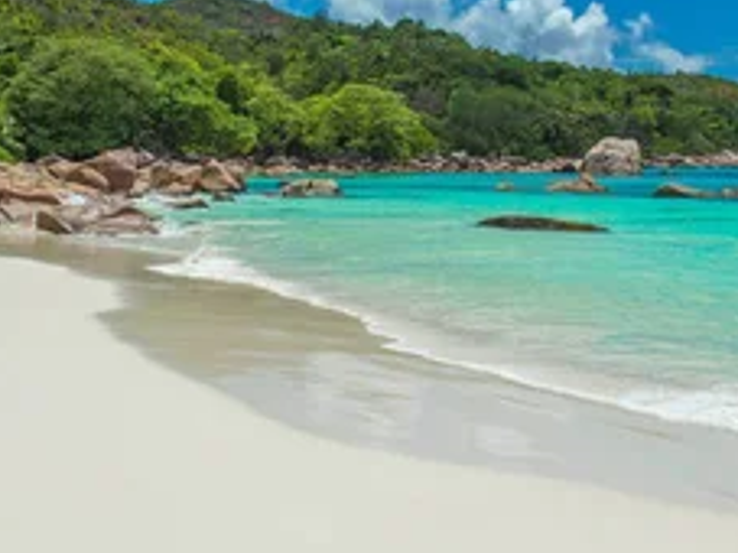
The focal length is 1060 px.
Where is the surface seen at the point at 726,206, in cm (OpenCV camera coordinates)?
(1678, -336, 5079)

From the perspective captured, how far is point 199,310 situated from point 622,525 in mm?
7374

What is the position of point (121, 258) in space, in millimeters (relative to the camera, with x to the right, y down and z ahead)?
(-4188, -313, 17776)

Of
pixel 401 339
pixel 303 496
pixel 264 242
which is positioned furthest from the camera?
pixel 264 242

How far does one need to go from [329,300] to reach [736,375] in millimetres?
5596

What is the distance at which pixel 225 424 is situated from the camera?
6.12 meters

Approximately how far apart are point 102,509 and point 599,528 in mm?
2117

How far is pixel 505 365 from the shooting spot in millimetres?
9368

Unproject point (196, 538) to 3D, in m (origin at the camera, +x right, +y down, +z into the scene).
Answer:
(-0.67, 1.01, 4.16)

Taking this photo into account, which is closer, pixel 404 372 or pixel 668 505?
pixel 668 505

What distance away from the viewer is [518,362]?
31.3 ft

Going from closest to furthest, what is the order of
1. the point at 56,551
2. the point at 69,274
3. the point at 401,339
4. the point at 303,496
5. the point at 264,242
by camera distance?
the point at 56,551
the point at 303,496
the point at 401,339
the point at 69,274
the point at 264,242

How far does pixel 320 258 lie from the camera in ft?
64.2

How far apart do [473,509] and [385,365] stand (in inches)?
158

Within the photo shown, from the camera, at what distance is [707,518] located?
5050mm

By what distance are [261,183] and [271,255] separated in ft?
147

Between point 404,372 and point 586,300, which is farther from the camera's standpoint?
point 586,300

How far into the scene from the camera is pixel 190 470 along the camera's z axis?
5101 mm

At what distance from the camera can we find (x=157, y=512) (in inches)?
174

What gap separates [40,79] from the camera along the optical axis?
64769 millimetres

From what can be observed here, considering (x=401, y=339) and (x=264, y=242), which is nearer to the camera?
(x=401, y=339)

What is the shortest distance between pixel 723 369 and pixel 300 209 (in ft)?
95.4

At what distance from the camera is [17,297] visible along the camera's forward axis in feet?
37.1
